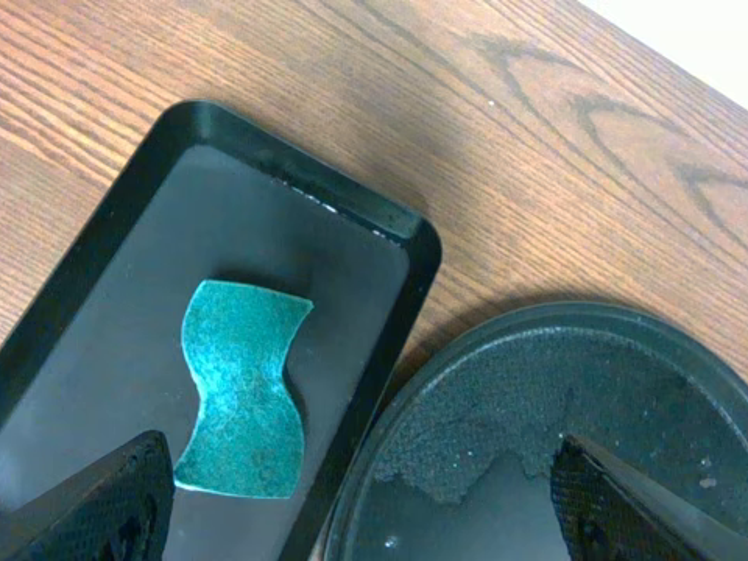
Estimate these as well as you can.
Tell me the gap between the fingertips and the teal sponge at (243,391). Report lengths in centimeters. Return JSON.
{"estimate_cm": 19.7}

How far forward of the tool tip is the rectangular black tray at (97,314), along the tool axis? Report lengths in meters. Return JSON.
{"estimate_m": 0.187}

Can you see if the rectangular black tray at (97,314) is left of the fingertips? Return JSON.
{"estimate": true}

